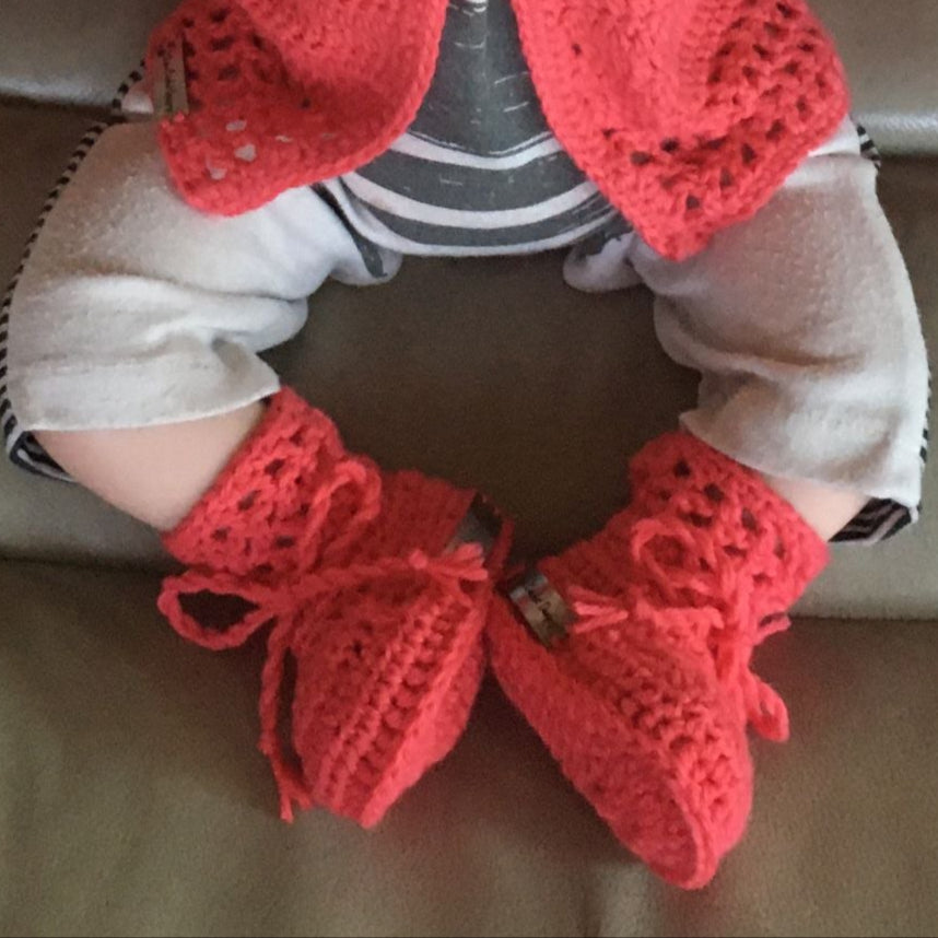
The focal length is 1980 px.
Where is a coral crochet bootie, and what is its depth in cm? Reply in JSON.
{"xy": [661, 653], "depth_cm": 44.6}
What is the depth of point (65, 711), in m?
0.471
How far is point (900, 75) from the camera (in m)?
0.557
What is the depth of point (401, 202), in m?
0.497
